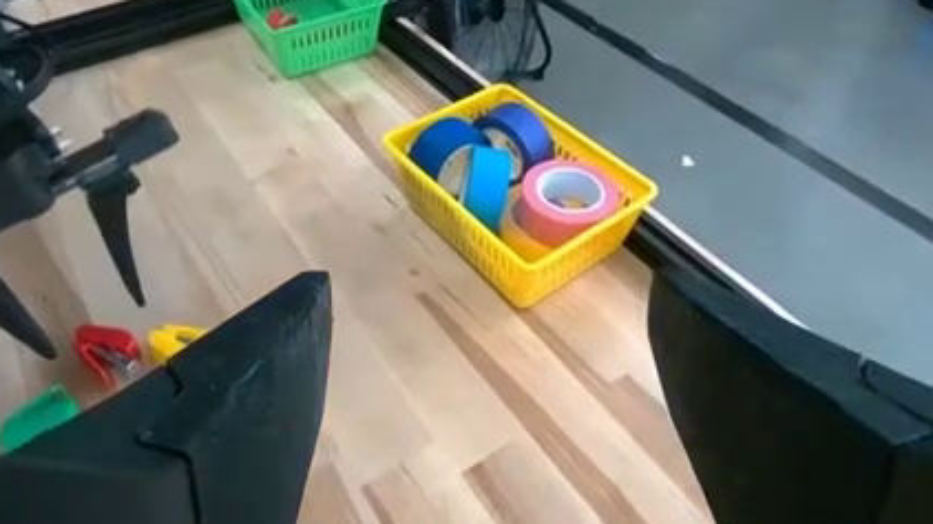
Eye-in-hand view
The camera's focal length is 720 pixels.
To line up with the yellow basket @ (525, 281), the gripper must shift right.
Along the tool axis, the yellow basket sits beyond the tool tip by 27.1 centimetres.
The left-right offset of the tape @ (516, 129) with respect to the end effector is 4.5 centimetres right.
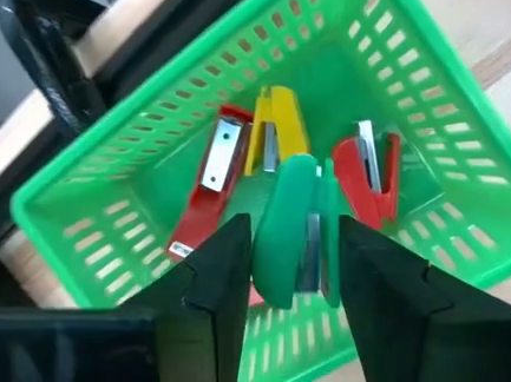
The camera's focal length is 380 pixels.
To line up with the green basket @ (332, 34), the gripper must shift right.
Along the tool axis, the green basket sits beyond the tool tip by 7.4 centimetres.
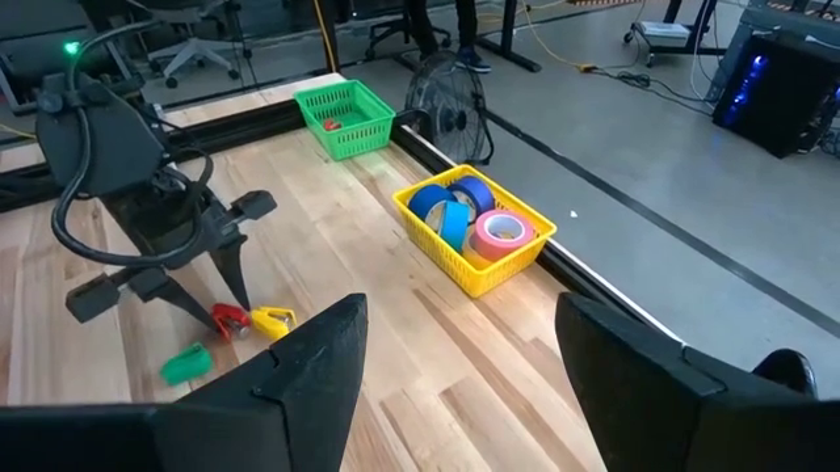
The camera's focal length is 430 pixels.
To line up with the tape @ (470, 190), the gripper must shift right.
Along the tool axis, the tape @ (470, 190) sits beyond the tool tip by 37.9 centimetres.
